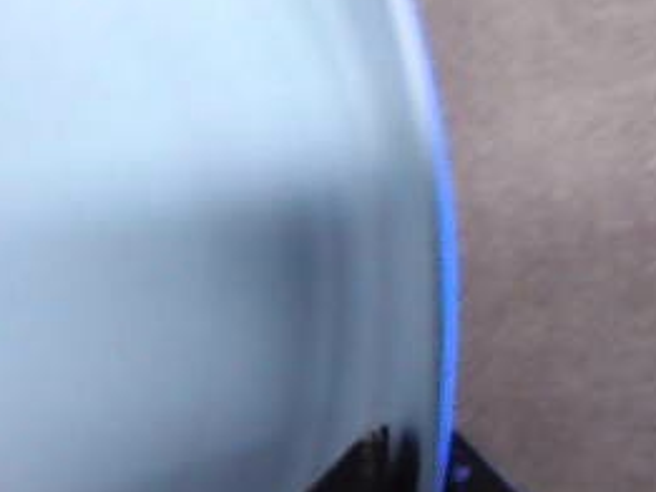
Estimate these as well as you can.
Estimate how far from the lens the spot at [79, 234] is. roughly 7.2 inches
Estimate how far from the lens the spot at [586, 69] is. roughly 10.4 inches
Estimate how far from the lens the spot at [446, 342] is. roughly 5.2 inches
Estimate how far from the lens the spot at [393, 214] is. roughly 6.4 inches
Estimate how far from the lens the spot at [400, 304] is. roughly 6.1 inches
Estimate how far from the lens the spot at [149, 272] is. roughly 7.0 inches
